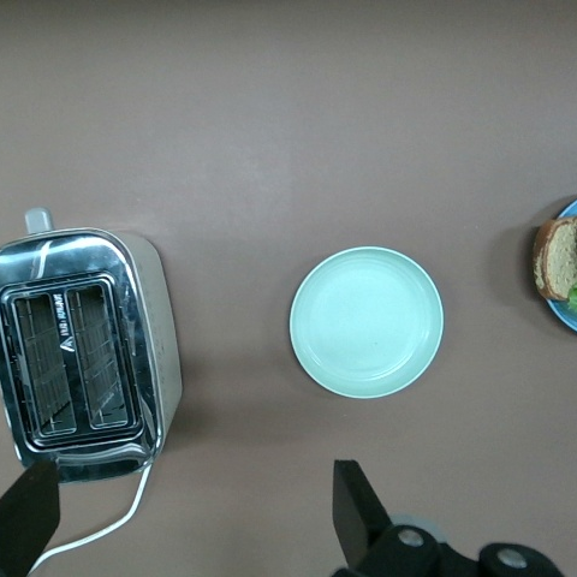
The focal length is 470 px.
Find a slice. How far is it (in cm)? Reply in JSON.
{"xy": [558, 253], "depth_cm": 56.2}
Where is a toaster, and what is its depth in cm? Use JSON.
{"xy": [81, 315], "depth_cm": 47.7}
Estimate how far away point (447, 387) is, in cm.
63.2
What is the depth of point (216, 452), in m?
0.647
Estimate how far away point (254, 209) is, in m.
0.612
